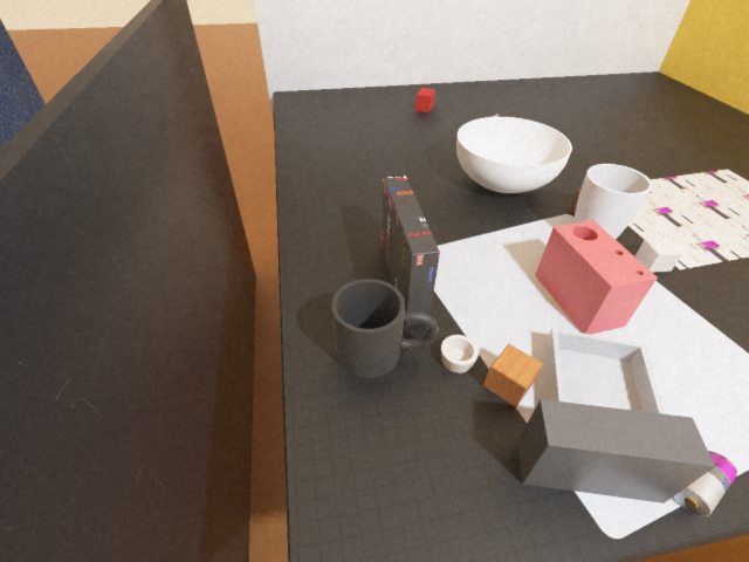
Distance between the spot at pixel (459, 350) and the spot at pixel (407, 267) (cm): 10.8
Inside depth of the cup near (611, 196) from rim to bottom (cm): 9.3
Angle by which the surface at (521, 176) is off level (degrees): 82
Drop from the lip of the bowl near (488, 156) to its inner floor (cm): 7.3
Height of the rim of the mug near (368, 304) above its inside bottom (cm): 7.3
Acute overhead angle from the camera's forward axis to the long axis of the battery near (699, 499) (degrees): 53
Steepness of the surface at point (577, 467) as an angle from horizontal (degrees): 90
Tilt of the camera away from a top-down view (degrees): 46
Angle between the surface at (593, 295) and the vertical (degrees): 0
